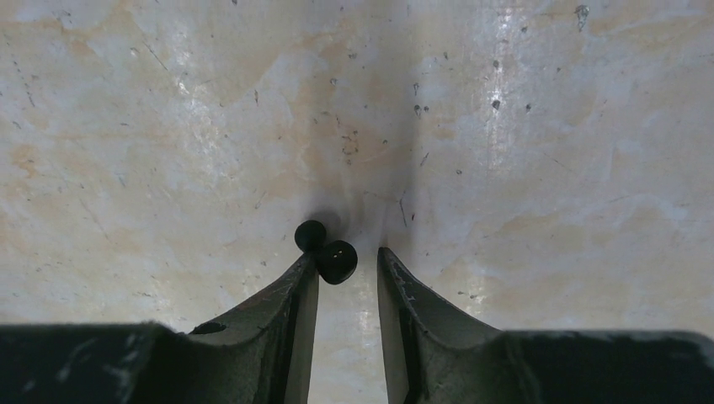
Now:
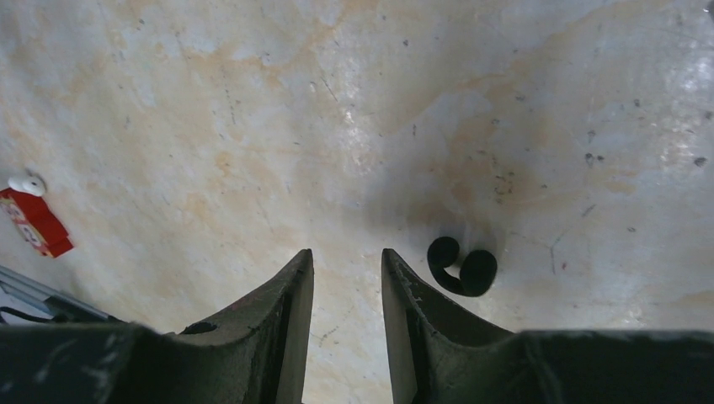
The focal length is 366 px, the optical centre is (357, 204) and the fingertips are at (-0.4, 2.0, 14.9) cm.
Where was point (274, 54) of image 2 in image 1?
[77, 14]
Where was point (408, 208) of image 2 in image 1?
[261, 182]
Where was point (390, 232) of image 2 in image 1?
[246, 213]
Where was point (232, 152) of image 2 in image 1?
[36, 144]
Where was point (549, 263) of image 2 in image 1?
[400, 216]
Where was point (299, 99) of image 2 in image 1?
[119, 70]
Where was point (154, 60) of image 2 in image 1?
out of view
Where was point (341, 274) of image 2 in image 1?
[199, 272]
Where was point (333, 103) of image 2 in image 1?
[162, 73]
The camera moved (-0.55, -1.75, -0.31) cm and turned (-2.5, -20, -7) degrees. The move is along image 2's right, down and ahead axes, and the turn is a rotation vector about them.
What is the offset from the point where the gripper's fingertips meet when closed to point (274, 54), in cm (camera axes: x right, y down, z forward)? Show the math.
In image 1: (77, 14)
Lens distortion: small
With the camera's turn undone = (77, 14) rotated by (2.5, 20, 7) degrees = (259, 5)
Shift in y = 5 - 54 = -49 px
Pixels from centre = 5 - 204 = -199 px
Depth = (focal length * move down - pixels from centre * move ahead) / shift = (366 * (-1.75) - (-199) * (-0.31)) / (-49) = (-640.5 - 61.69) / (-49) = -702.19 / (-49) = 14.3 cm
Right of the camera = (x - centre x) * depth / focal length = (274 - 357) * 14.3 / 366 = -3.2 cm
Down from the camera = (y - centre y) * depth / focal length = (54 - 204) * 14.3 / 366 = -5.9 cm
From the fingertips = (right, down, depth) - fingertips = (-3.2, -5.9, 14.3) - (-0.4, 2.0, 14.9) = (-2.8, -7.9, -0.6) cm
Would the fingertips close on that exact spot? no
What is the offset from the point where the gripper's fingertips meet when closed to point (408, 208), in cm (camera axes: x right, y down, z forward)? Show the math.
In image 1: (261, 182)
Lens distortion: small
With the camera's turn undone = (261, 182) rotated by (2.5, 20, 7) degrees = (395, 163)
Shift in y = 163 - 208 = -45 px
Pixels from centre = 163 - 204 = -41 px
Depth = (focal length * move down - pixels from centre * move ahead) / shift = (366 * (-1.75) - (-41) * (-0.31)) / (-45) = (-640.5 - 12.71) / (-45) = -653.21 / (-45) = 14.5 cm
Right of the camera = (x - centre x) * depth / focal length = (408 - 357) * 14.5 / 366 = 2.0 cm
Down from the camera = (y - centre y) * depth / focal length = (208 - 204) * 14.5 / 366 = 0.2 cm
From the fingertips = (right, down, depth) - fingertips = (2.0, 0.2, 14.5) - (-0.4, 2.0, 14.9) = (2.4, -1.8, -0.4) cm
Would the fingertips close on that exact spot? maybe
